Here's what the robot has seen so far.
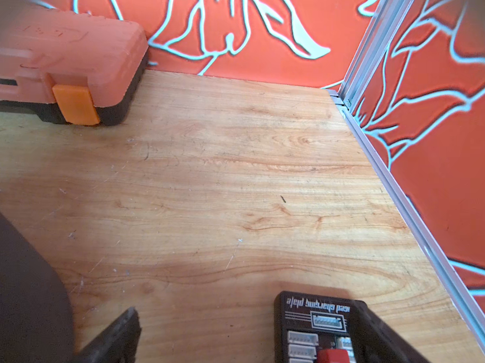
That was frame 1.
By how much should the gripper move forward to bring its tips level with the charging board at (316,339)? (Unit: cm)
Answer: 2.7 centimeters
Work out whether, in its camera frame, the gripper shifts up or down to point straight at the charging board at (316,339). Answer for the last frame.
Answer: down
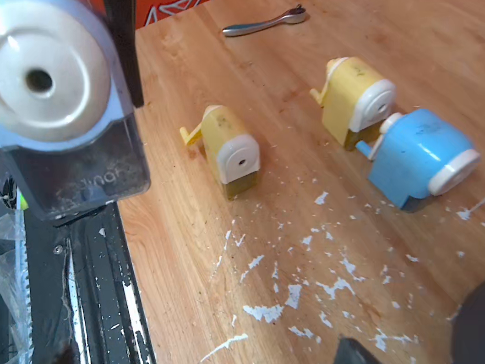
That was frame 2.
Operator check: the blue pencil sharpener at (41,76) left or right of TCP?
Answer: left
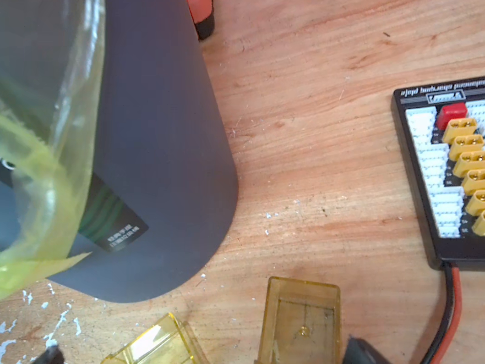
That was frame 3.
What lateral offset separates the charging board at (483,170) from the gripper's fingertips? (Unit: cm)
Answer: right: 18.0 centimeters
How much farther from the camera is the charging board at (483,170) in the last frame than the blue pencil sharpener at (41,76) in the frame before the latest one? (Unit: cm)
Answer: 9.5 centimeters
